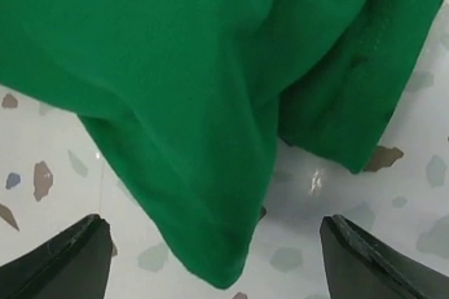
From the end effector fingertips to the green cloth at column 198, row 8 it is 6.1 cm.
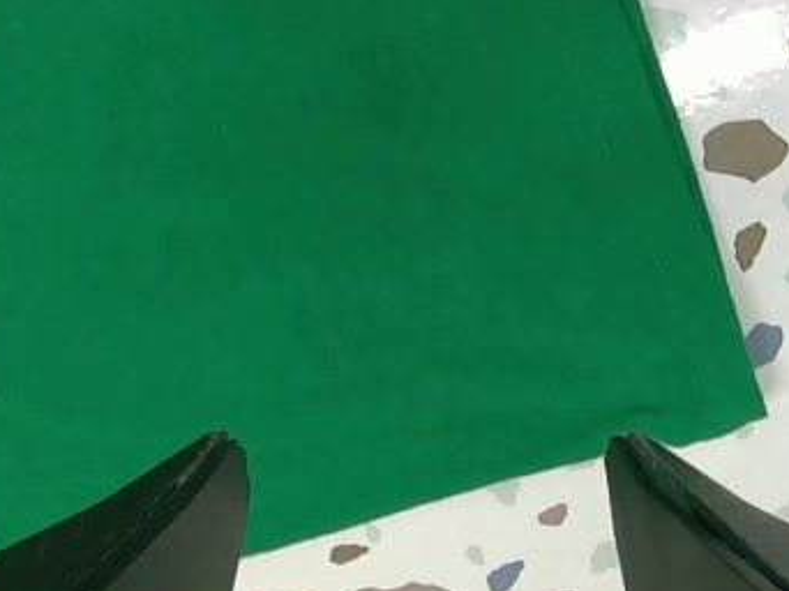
From the end effector fingertips to the fabric at column 128, row 114 it is 12.9 cm.
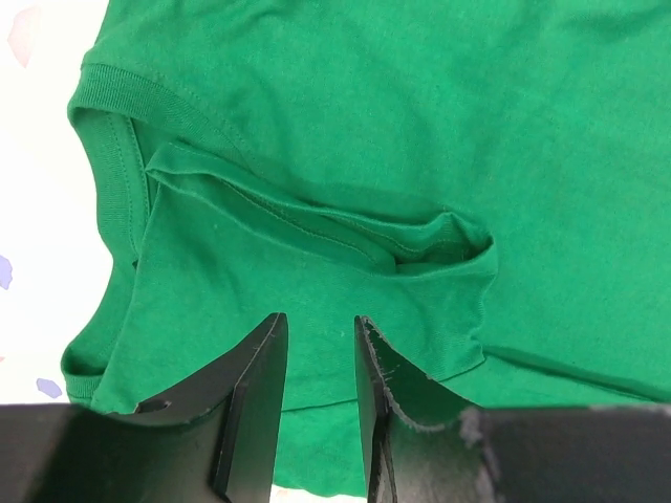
From the end effector fingertips to the bright green soft-fabric t-shirt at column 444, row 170 it is 9.6 cm.
